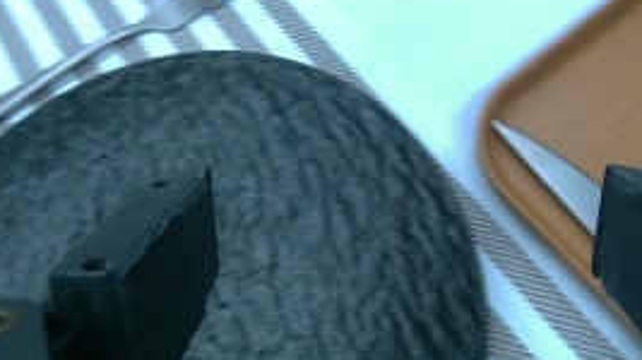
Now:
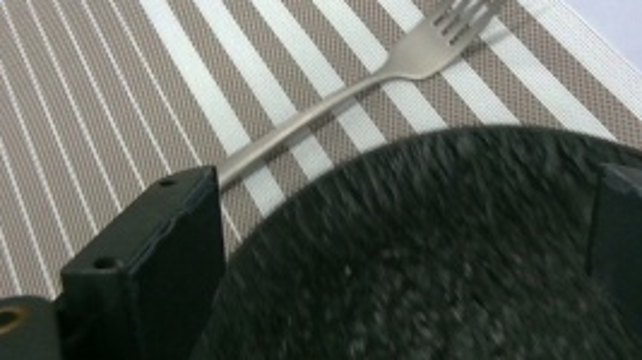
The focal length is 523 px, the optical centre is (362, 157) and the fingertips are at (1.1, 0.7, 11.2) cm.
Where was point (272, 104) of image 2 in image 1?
[44, 52]
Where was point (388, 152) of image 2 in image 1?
[134, 69]
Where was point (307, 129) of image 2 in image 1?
[70, 71]
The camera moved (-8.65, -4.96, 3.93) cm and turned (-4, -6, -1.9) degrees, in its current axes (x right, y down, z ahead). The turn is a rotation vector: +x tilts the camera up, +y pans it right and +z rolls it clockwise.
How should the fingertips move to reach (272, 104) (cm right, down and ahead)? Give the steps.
In image 1: (44, 52)
Lens distortion: small
With the camera's turn undone = (44, 52) rotated by (4, 6, 1.9) degrees = (114, 11)
Shift in x = 114 - 272 = -158 px
Pixels from centre = 114 - 362 = -248 px
Depth = (focal length · move right - pixels from centre · move ahead) / shift = (523 · (-8.65) - (-248) · 3.93) / (-158) = (-4523.95 - (-974.64)) / (-158) = -3549.31 / (-158) = 22.5 cm
Right of the camera = (x - centre x) · depth / focal length = (272 - 362) · 22.5 / 523 = -3.9 cm
Down from the camera = (y - centre y) · depth / focal length = (104 - 157) · 22.5 / 523 = -2.3 cm
From the fingertips = (right, down, depth) - fingertips = (-3.9, -2.3, 22.5) - (1.1, 0.7, 11.2) = (-5.0, -3.0, 11.3) cm
Between the fingers? no
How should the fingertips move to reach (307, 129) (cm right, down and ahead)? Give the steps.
In image 1: (70, 71)
Lens distortion: small
With the camera's turn undone = (70, 71) rotated by (4, 6, 1.9) degrees = (138, 30)
Shift in x = 138 - 307 = -169 px
Pixels from centre = 138 - 362 = -224 px
Depth = (focal length · move right - pixels from centre · move ahead) / shift = (523 · (-8.65) - (-224) · 3.93) / (-169) = (-4523.95 - (-880.32)) / (-169) = -3643.63 / (-169) = 21.6 cm
Right of the camera = (x - centre x) · depth / focal length = (307 - 362) · 21.6 / 523 = -2.3 cm
Down from the camera = (y - centre y) · depth / focal length = (129 - 157) · 21.6 / 523 = -1.2 cm
From the fingertips = (right, down, depth) - fingertips = (-2.3, -1.2, 21.6) - (1.1, 0.7, 11.2) = (-3.4, -1.9, 10.4) cm
Between the fingers? no
